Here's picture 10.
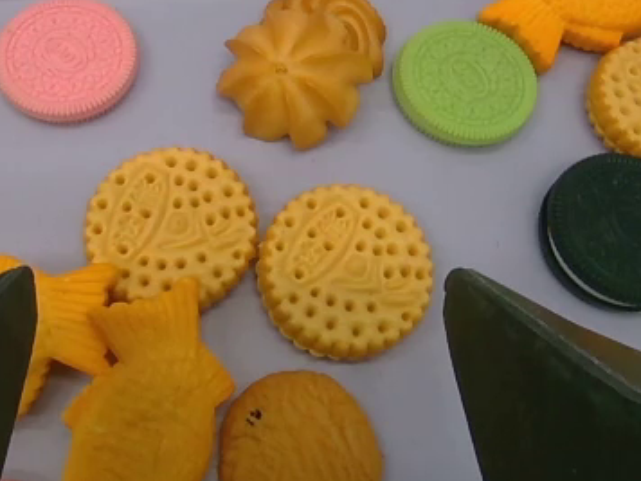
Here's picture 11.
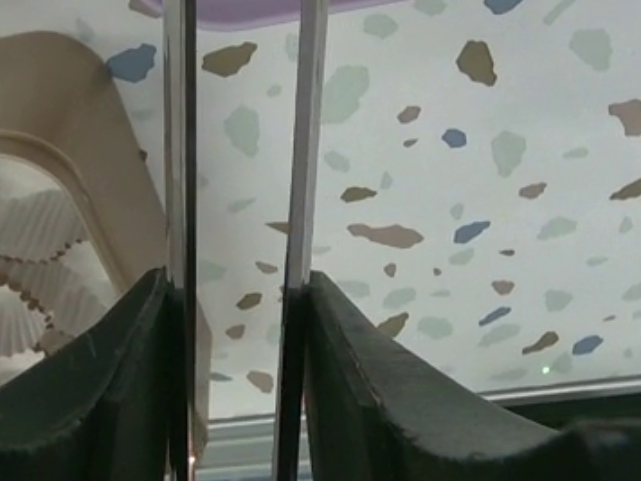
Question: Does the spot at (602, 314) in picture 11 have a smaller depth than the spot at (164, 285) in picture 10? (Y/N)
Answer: N

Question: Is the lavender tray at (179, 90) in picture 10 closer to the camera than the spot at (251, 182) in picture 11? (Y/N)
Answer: Y

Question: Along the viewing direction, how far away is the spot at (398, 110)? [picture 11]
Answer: 24.8 cm

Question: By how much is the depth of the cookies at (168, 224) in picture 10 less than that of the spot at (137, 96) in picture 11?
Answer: 4.8 cm

